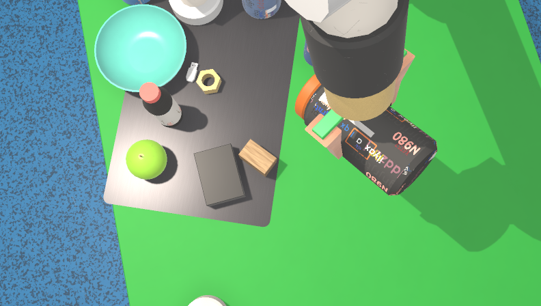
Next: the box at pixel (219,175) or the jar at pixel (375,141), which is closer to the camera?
Should be the jar.

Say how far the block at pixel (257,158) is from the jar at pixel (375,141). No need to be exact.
Somewhere around 13 inches.

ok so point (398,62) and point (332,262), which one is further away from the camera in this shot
Farther: point (332,262)

